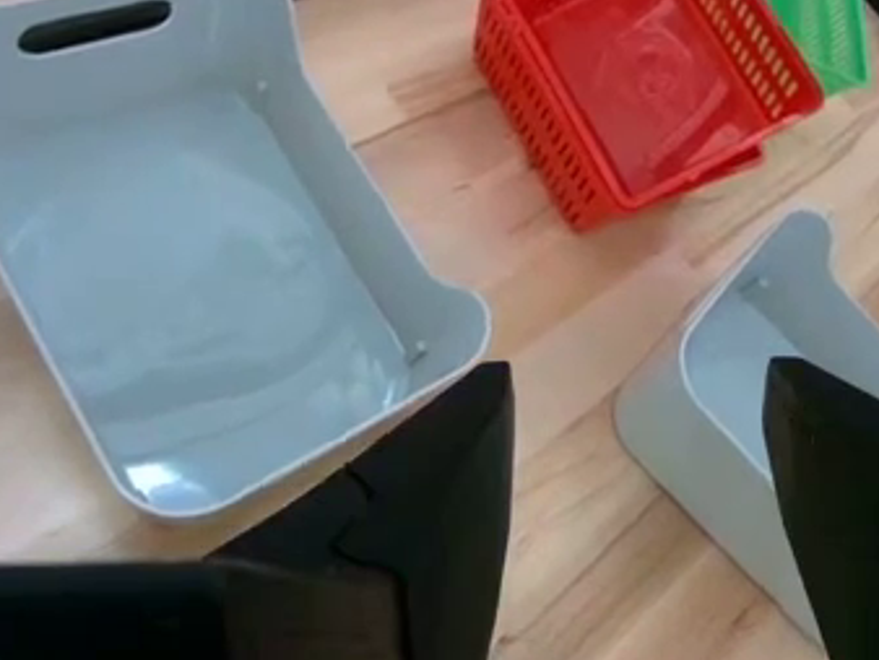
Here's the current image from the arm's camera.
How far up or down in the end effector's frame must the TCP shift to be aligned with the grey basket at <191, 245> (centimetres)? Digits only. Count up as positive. -6.5
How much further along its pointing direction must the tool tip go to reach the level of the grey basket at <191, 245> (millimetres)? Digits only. 246
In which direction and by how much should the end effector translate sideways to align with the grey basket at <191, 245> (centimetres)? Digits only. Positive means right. -17.1
